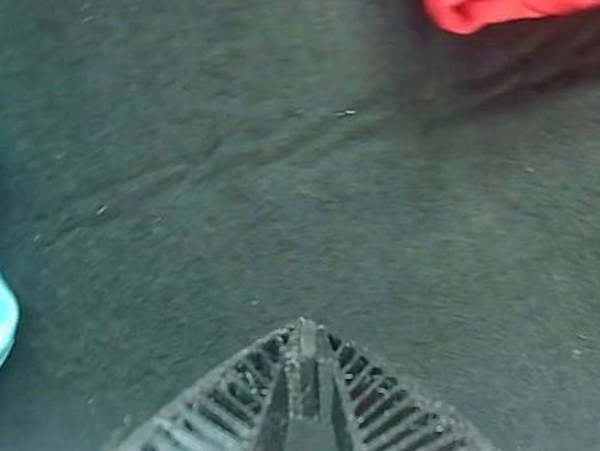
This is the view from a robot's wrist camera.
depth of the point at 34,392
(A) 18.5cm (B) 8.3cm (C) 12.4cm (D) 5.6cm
A
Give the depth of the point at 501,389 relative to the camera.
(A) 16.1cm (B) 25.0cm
A
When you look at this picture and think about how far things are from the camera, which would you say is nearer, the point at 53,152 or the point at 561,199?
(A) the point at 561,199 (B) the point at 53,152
A
